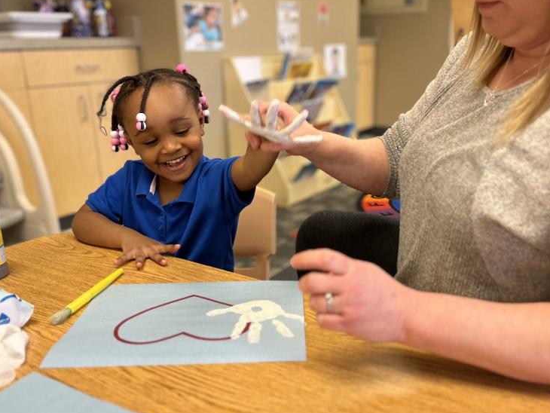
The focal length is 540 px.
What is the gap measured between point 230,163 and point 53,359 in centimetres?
63

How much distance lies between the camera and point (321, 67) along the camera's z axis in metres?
4.03

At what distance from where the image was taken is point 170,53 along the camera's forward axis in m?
3.01

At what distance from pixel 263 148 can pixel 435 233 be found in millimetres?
327

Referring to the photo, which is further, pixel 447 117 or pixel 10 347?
pixel 447 117

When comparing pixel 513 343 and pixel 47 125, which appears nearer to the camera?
pixel 513 343

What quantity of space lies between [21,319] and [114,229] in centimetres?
36

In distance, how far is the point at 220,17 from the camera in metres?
3.22

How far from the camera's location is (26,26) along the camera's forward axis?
267cm

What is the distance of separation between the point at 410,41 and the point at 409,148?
516 cm

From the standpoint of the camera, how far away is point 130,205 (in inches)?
47.6

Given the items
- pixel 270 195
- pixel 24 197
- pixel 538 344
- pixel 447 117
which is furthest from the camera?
pixel 24 197

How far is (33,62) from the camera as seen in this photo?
2698 mm

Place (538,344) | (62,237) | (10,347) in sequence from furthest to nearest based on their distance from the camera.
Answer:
(62,237) → (10,347) → (538,344)

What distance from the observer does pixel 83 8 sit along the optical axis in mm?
3001

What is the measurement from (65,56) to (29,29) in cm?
20

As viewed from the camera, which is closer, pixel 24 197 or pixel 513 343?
pixel 513 343

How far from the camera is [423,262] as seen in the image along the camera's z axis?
0.78m

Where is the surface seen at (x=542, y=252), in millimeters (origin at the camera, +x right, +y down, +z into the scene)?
(300, 52, 593)

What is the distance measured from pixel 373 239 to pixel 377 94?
199 inches

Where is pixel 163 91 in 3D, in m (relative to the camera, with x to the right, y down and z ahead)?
(-0.23, -0.24, 1.13)

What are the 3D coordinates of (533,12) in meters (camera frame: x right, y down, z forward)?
(0.32, -0.24, 0.66)

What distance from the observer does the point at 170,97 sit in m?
1.13
